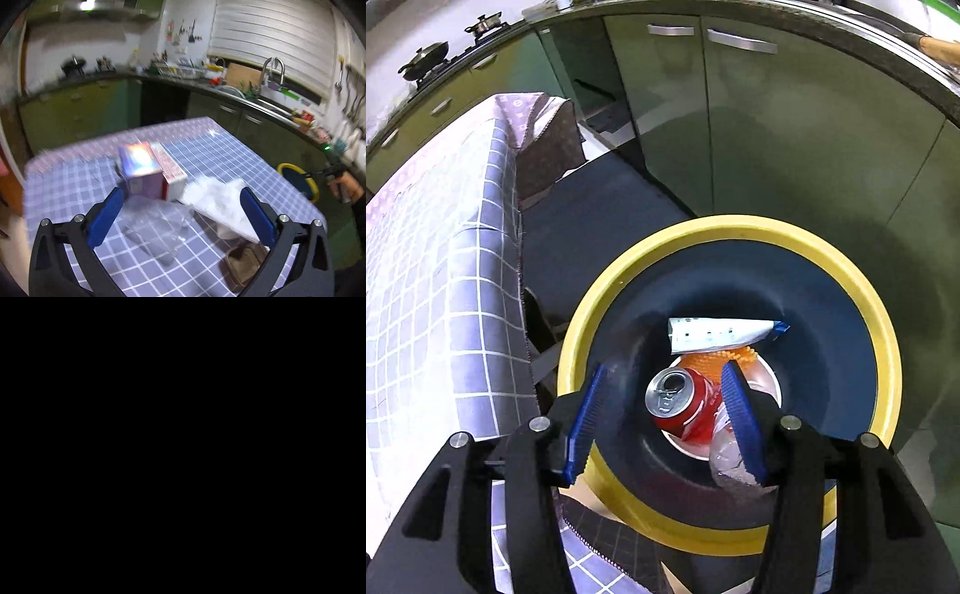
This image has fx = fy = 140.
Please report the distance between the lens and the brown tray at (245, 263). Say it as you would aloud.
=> fifteen centimetres
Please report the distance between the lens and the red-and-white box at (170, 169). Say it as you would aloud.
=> twenty-three centimetres
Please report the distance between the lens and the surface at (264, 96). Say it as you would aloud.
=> one hundred nine centimetres
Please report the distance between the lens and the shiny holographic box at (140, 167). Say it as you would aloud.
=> nineteen centimetres
